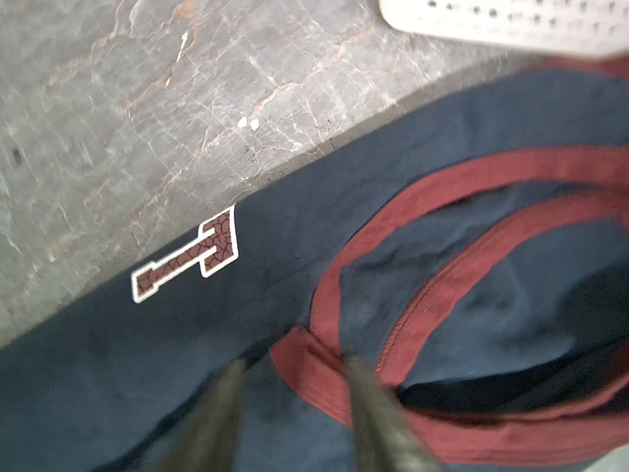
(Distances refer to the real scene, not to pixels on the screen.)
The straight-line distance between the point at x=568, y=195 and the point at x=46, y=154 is 29.7 cm.
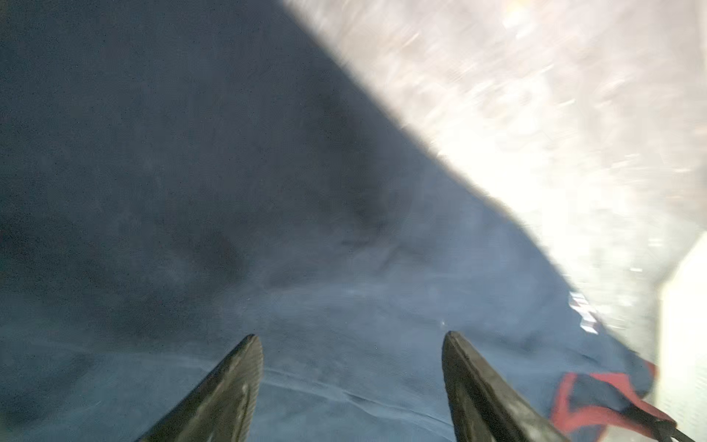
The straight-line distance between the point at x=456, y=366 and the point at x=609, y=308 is 35.9 cm.
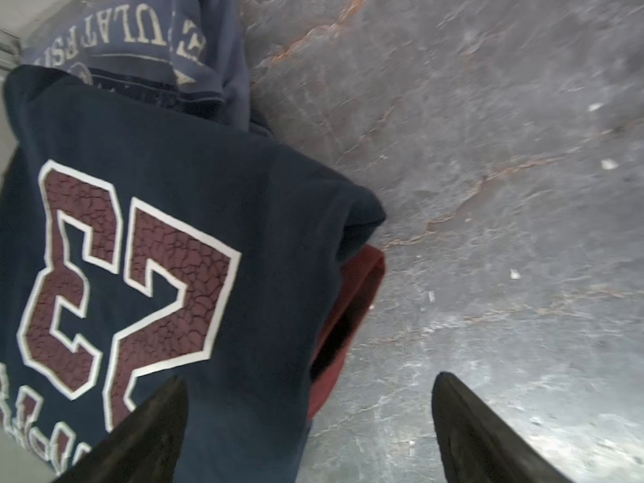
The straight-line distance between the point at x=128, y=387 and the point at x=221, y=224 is 9.0 cm.
